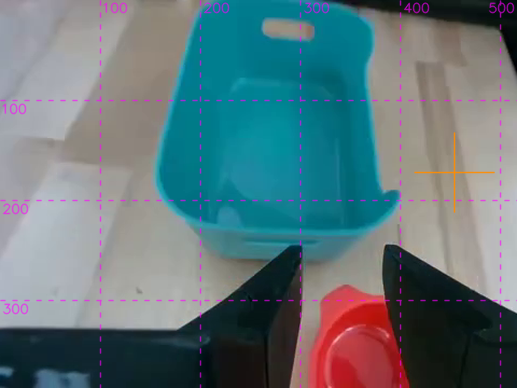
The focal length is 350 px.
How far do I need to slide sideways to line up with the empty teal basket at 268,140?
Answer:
3.8 cm to the left.
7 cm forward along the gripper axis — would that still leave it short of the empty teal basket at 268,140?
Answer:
Yes.
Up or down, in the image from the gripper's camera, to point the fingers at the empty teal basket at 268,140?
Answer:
Up.
